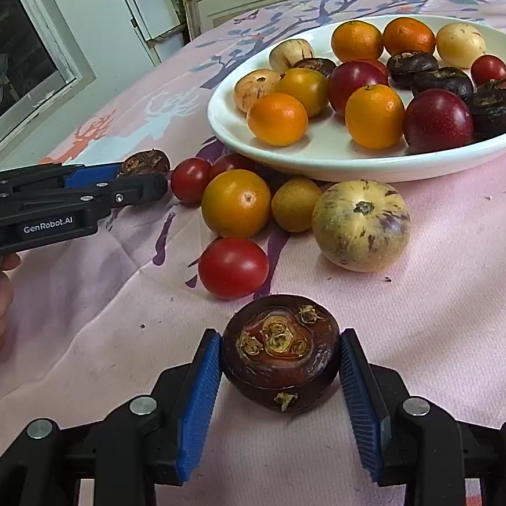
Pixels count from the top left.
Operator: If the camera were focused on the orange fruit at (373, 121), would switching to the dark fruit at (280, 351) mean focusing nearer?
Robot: yes
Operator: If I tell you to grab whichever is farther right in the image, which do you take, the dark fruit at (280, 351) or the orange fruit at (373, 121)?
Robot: the orange fruit
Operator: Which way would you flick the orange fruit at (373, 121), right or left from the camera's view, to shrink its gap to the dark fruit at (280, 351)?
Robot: left
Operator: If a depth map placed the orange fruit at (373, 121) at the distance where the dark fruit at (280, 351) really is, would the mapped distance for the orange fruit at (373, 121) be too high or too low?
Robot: too low
